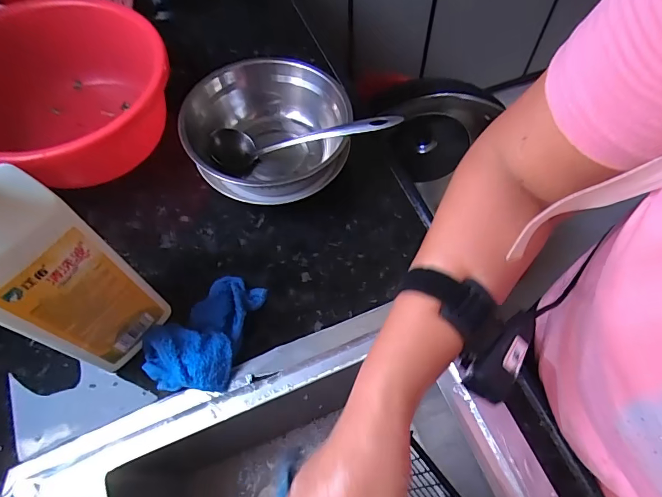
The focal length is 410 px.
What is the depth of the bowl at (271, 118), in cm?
53.3
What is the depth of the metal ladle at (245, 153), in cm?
52.1
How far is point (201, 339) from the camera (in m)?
0.435
